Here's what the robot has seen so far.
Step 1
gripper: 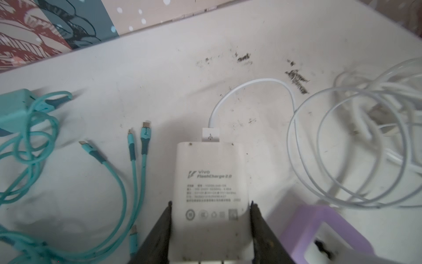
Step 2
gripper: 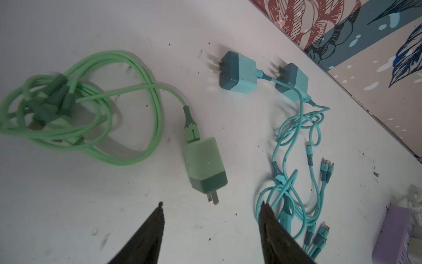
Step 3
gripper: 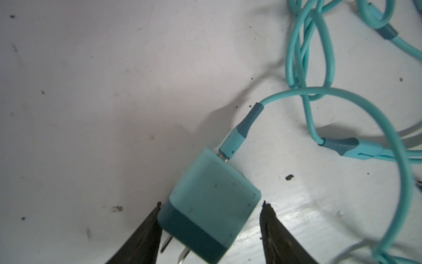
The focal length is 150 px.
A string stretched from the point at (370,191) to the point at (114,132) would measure 189 millimetres.
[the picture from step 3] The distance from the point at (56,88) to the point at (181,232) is 116 millimetres.
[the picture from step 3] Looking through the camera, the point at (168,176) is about 102 millimetres away.
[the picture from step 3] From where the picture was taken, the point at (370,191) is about 111 millimetres away.
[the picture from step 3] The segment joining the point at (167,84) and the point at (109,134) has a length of 50 millimetres.
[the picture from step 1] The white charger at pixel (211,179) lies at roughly 87 millimetres from the camera.
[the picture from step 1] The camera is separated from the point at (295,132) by 193 millimetres.
